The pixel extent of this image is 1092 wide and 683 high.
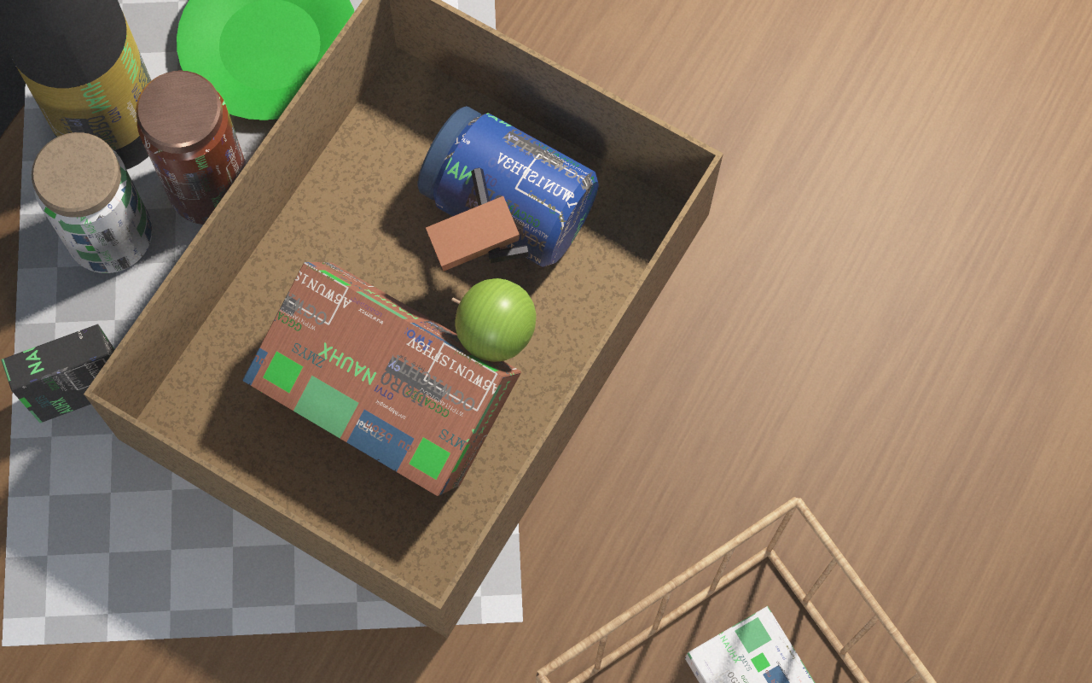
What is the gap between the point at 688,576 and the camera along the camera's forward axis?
4.157 ft

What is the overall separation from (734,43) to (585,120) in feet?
0.558

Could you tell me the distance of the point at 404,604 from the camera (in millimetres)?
1387

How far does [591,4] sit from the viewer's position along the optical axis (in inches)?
62.57

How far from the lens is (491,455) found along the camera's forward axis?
4.794 ft

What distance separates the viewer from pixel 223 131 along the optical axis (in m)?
1.404

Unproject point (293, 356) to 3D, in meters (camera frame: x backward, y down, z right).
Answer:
(-1.407, 0.011, -0.187)

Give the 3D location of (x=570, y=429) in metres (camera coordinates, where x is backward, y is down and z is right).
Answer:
(-1.437, 0.066, 0.018)

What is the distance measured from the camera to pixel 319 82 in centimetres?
144.9

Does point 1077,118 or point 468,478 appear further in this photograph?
point 1077,118

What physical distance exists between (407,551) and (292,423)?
0.447 feet

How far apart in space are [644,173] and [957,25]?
30.4cm

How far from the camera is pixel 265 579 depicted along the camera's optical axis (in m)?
1.432

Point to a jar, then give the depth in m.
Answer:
[91, 202], 1.389 m

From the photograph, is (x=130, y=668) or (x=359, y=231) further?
(x=359, y=231)

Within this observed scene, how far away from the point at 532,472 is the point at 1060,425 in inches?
16.72

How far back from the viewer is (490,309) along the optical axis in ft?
4.477
